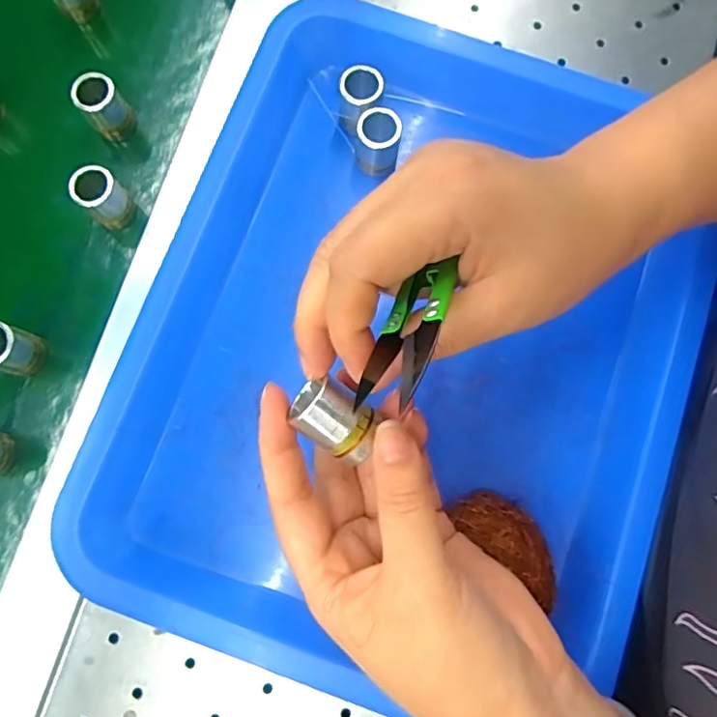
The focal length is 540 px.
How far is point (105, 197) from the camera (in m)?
0.283
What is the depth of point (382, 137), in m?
0.277
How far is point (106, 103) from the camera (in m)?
0.293
